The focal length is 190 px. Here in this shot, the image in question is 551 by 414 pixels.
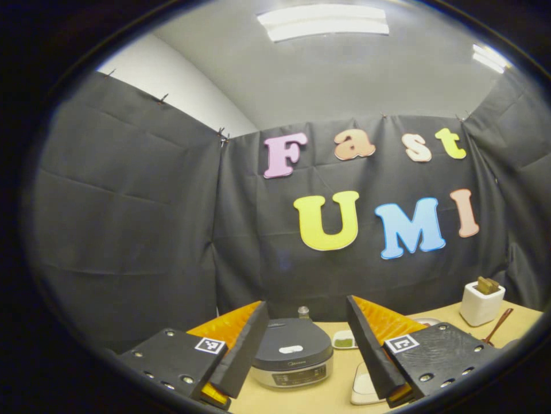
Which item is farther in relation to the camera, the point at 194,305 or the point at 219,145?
the point at 219,145

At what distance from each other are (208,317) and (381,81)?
329.5 cm

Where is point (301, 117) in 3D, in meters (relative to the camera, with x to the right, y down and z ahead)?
(0.387, -1.758, 2.788)

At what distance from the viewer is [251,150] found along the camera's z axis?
1268mm

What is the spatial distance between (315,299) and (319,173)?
798 millimetres

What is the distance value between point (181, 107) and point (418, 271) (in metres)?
2.41

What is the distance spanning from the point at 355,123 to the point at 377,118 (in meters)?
0.18

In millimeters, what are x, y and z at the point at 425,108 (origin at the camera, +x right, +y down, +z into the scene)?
(2217, -1791, 1729)

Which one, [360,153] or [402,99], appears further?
[402,99]

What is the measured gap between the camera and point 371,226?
824 mm

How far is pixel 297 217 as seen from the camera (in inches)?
38.68

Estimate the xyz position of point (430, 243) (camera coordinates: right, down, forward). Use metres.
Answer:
(0.769, 0.214, 0.659)

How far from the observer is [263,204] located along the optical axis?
1081mm

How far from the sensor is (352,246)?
2.733ft

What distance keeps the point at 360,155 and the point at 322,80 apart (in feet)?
6.16

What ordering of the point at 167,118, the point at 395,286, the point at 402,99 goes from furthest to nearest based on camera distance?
the point at 402,99
the point at 167,118
the point at 395,286

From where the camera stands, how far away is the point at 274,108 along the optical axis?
2.66 meters

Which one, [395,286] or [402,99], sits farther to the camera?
[402,99]

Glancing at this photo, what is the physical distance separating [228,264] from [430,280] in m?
1.14

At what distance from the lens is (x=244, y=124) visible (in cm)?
281.3

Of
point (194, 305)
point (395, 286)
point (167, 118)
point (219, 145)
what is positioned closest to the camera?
point (395, 286)

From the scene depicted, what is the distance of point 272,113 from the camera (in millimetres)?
2801

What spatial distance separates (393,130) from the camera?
3.045ft
